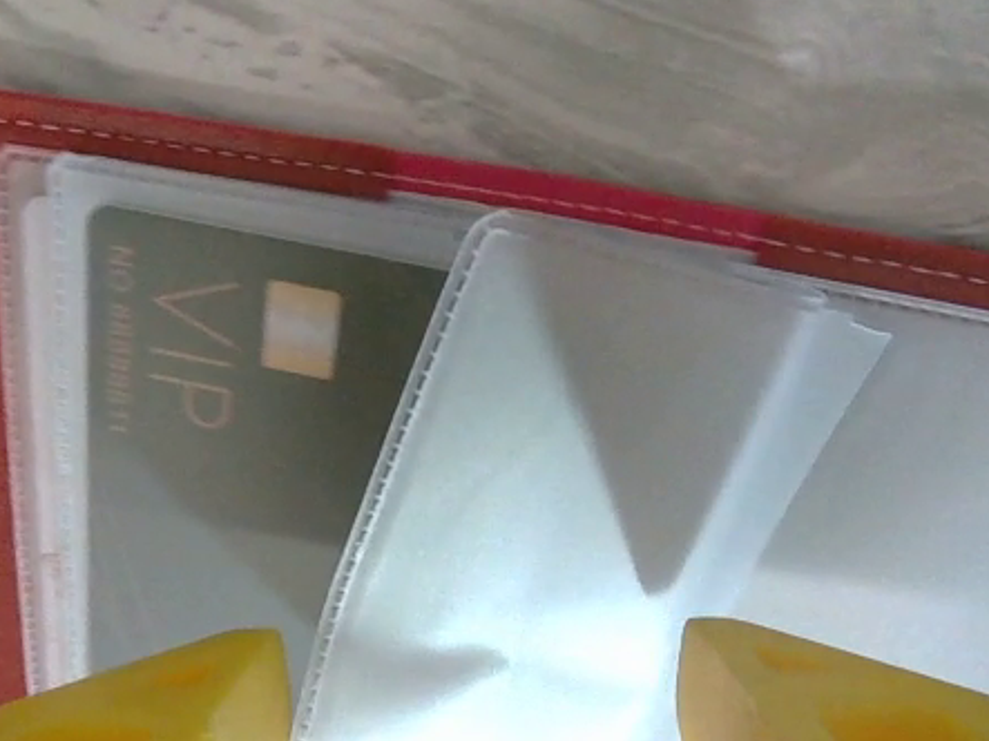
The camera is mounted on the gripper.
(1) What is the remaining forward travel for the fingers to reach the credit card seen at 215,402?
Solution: 0.029 m.
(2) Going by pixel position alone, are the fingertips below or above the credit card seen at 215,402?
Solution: Below.
